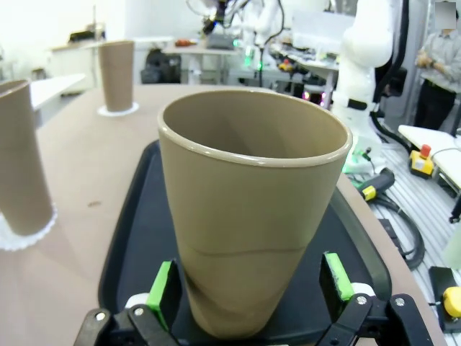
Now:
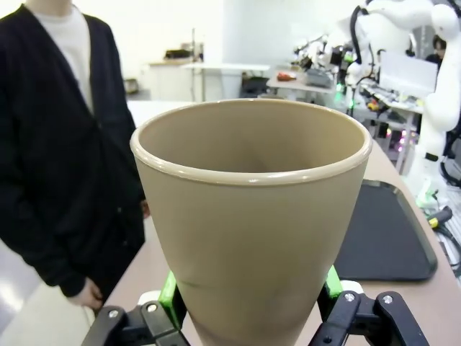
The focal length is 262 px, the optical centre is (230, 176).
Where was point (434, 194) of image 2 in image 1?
[366, 154]
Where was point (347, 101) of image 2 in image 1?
[255, 63]
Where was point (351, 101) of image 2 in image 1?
[259, 62]
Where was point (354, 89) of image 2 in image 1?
[262, 50]
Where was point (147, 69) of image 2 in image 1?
[51, 55]
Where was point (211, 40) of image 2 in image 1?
[112, 18]
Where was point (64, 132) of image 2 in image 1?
out of view
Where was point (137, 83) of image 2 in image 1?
[44, 73]
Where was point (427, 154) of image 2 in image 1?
[350, 101]
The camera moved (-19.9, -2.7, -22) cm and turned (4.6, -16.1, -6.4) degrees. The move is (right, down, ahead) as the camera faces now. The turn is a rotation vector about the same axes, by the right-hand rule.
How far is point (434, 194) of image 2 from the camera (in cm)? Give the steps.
Same point in image 1: (366, 154)
Lens distortion: too large to triangulate
Depth by eye ~ 76.2 cm
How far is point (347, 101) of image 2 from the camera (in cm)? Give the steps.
Same point in image 1: (255, 63)
Lens distortion: too large to triangulate
Depth by eye ~ 205.1 cm
